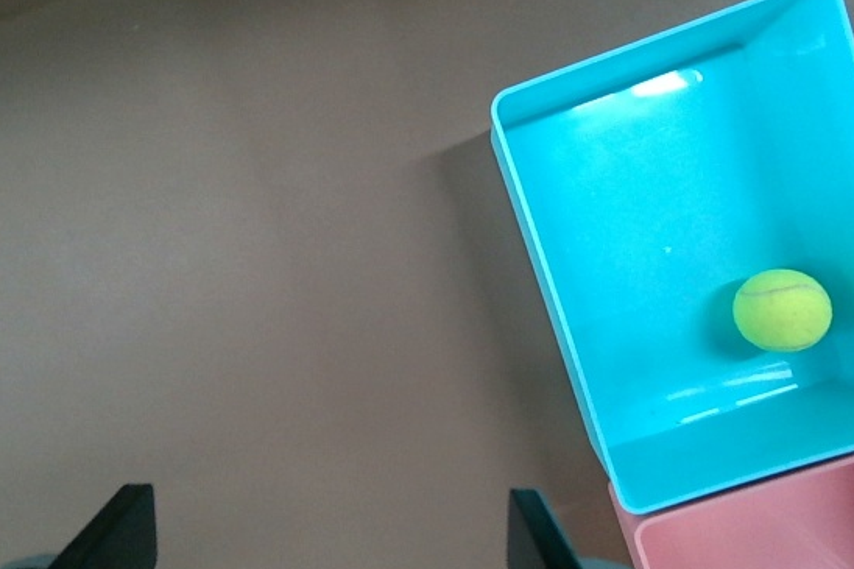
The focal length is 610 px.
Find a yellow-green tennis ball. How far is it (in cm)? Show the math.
Pixel: (781, 311)
Endpoints: (782, 268), (782, 353)
Apparent size = 353 - 268 = 85 px
Physical size ~ 6.6 cm
Depth = focal length * physical size / apparent size = 610 * 6.6 / 85 = 47.4 cm
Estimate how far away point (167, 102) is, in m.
0.525
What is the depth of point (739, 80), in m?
0.494
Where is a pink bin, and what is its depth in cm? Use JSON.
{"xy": [762, 561], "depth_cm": 52.6}
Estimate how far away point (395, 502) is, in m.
0.546
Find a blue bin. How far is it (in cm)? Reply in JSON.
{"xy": [550, 292], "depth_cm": 42.7}
